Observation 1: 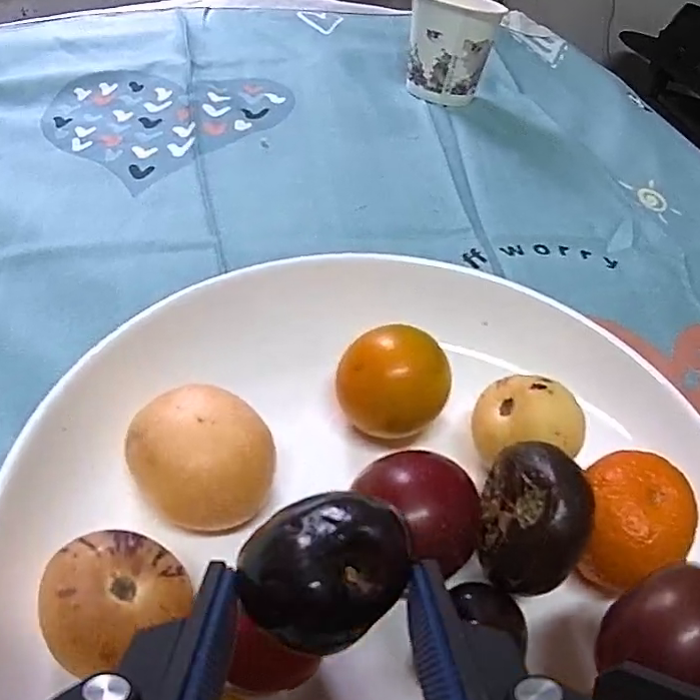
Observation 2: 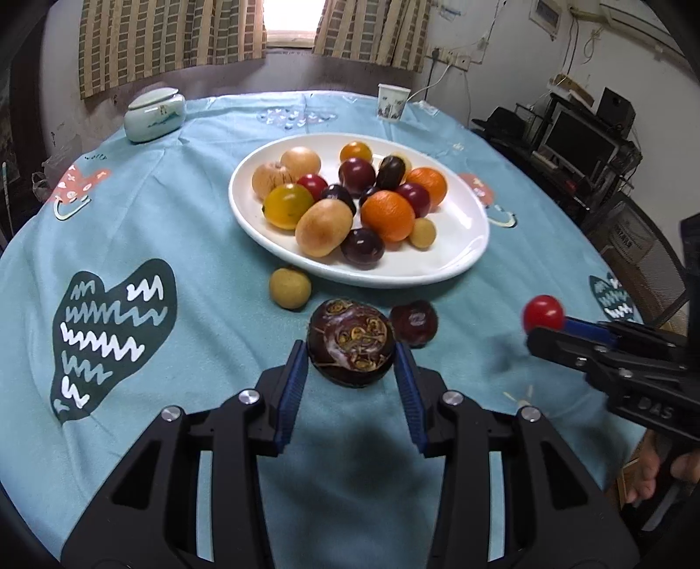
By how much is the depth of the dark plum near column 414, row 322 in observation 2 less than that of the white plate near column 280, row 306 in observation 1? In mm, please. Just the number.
52
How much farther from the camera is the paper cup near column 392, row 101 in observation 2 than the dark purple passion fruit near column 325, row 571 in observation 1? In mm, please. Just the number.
377
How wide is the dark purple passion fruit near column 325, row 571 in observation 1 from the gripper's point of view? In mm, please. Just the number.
34
